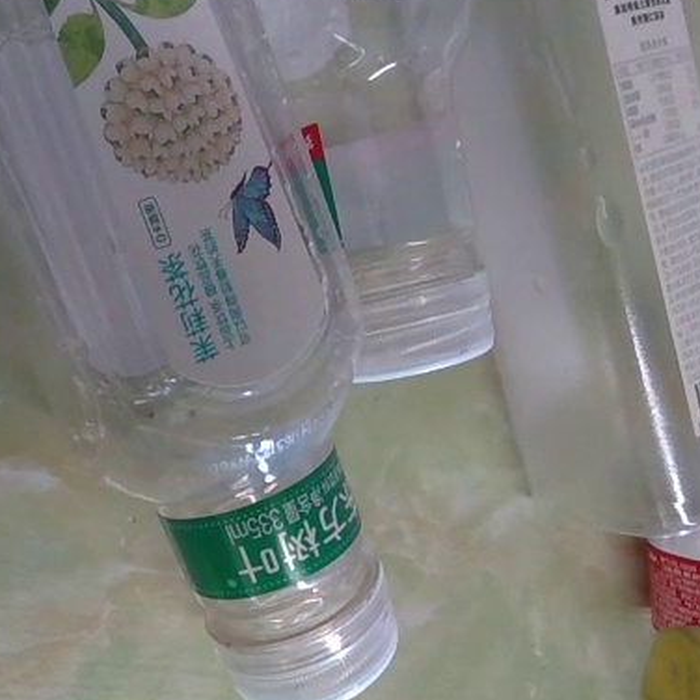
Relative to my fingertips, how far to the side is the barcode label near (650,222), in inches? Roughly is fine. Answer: 3 inches to the right to line up with the barcode label near (650,222).
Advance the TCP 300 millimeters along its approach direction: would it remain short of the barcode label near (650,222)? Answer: nope
